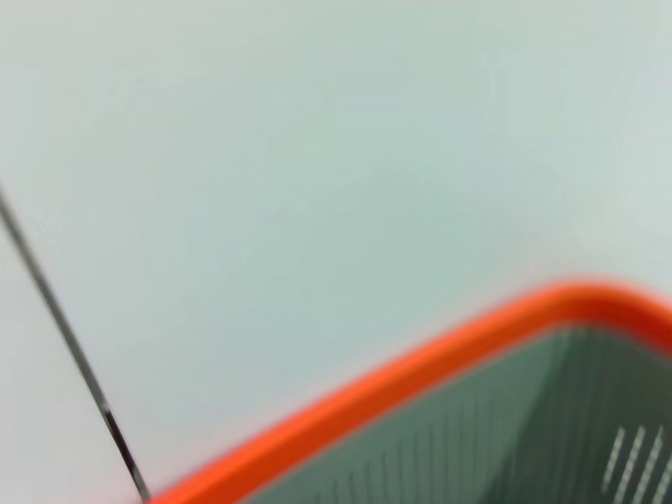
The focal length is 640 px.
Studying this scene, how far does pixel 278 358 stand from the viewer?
0.918ft

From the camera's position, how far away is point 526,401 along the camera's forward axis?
37.8cm

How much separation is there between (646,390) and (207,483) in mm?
237

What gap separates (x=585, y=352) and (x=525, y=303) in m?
0.053

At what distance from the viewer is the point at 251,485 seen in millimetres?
288

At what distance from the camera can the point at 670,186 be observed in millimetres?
380

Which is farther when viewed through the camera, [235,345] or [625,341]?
[625,341]

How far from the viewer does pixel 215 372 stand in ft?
0.869

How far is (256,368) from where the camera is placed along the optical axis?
27.6 centimetres

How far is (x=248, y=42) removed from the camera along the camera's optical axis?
0.675 feet

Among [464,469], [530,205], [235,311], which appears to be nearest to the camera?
[235,311]

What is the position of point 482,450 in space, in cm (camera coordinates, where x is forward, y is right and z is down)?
(38.5, 9.2, 11.7)

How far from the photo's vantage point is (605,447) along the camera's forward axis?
1.293 ft

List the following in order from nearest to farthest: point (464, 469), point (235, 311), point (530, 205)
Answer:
point (235, 311)
point (530, 205)
point (464, 469)

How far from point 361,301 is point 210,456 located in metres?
0.095

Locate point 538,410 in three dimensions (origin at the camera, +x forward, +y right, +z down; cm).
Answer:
(38.6, 12.5, 9.2)

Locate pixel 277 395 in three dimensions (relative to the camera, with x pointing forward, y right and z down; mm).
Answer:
(290, -23, 63)

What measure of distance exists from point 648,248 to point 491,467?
16.9cm

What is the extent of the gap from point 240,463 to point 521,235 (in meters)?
0.176

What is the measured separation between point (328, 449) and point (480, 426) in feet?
0.358

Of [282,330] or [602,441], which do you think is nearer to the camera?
[282,330]

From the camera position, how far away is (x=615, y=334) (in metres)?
0.347

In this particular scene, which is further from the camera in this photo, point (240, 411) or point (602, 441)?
point (602, 441)
